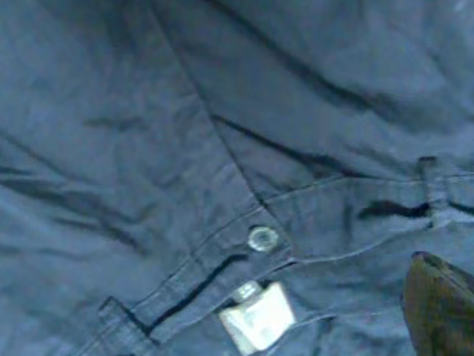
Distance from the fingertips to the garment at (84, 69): 217 millimeters.
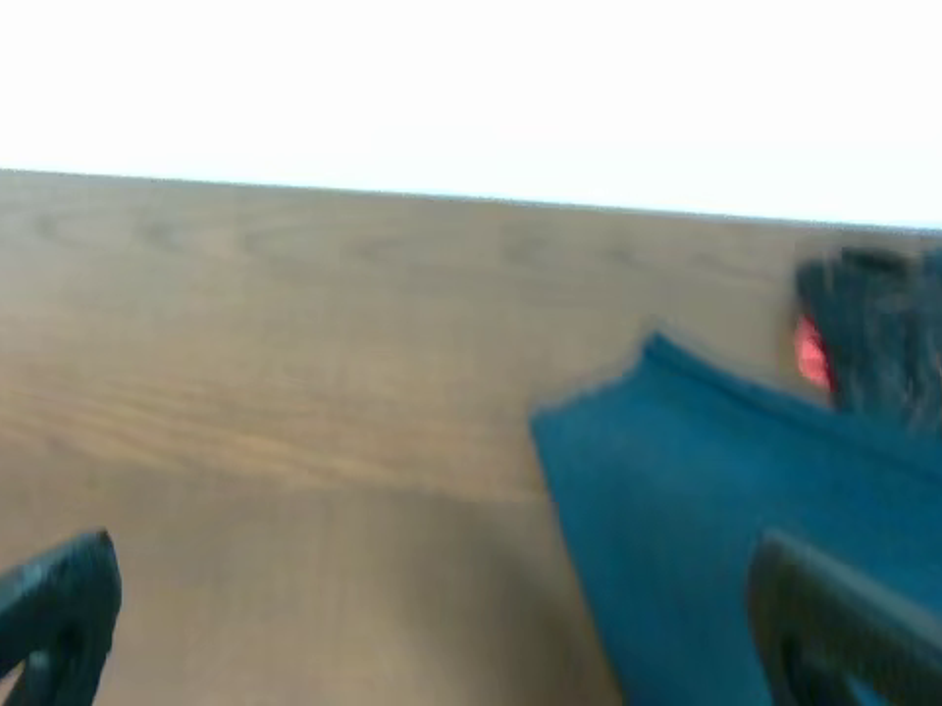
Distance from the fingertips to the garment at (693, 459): 337 millimeters.
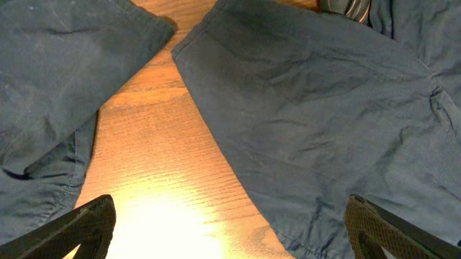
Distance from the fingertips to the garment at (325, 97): 250 millimeters.
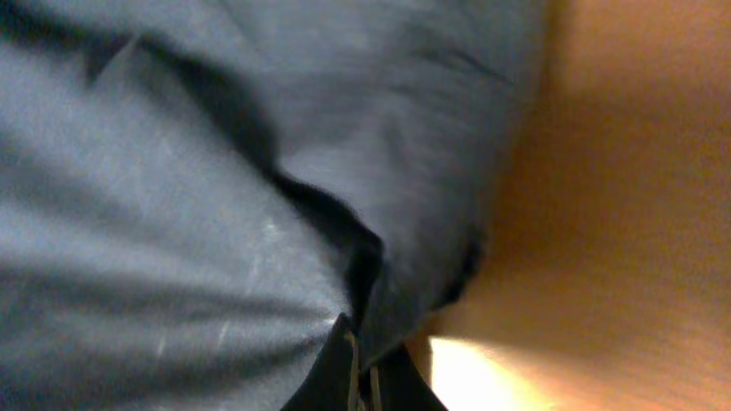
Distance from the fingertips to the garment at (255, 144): 67 millimeters.
